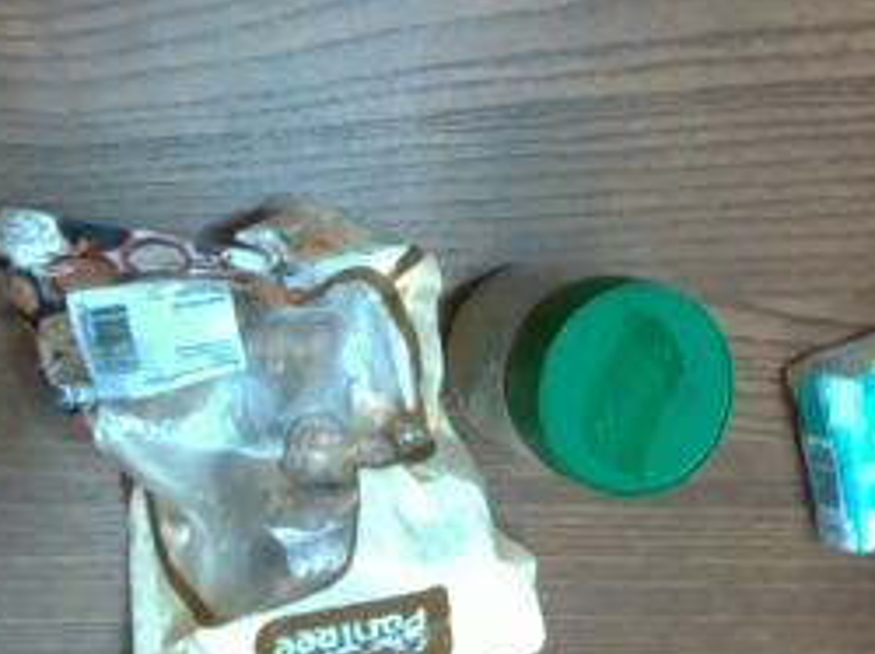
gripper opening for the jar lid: 0.071 meters
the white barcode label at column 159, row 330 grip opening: 0.034 meters
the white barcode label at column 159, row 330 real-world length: 0.048 meters
